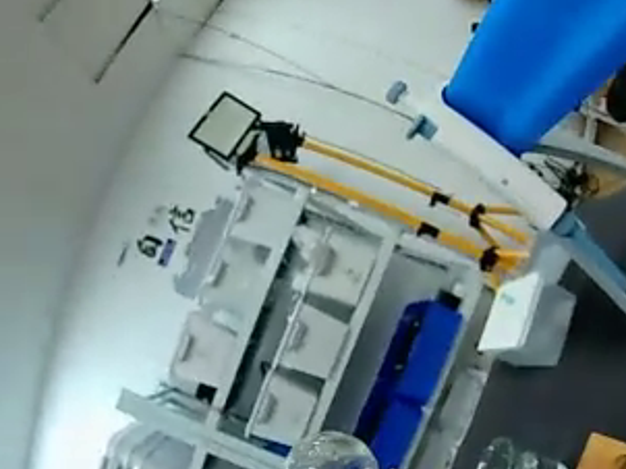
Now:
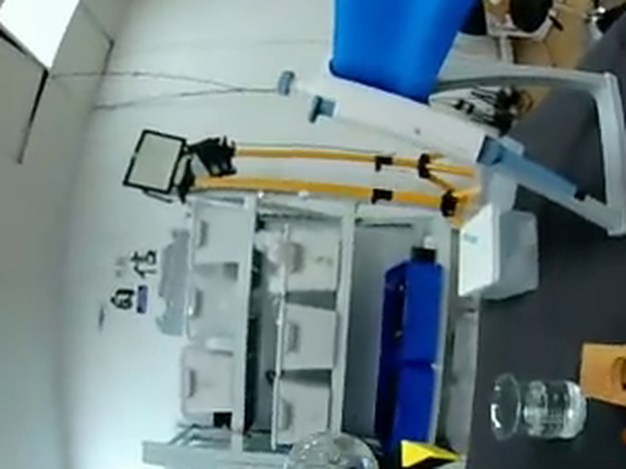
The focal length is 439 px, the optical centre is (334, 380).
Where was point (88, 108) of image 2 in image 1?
[177, 53]
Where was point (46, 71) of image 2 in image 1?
[151, 4]
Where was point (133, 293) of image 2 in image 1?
[161, 244]
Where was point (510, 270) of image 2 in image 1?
[536, 341]
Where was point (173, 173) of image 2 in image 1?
[238, 142]
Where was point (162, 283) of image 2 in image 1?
[192, 243]
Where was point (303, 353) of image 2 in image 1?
[304, 356]
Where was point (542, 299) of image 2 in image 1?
[556, 378]
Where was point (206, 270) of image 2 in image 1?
[237, 245]
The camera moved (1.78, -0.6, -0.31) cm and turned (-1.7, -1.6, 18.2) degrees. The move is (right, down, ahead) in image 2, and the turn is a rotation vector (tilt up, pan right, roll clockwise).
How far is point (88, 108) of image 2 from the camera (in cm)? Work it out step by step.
Same point in image 1: (177, 53)
Lens distortion: too large to triangulate
Depth by eye ≈ 208.4 cm
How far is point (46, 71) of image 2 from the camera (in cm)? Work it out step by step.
Same point in image 1: (151, 4)
Lens distortion: too large to triangulate
Depth by eye ≈ 154.7 cm
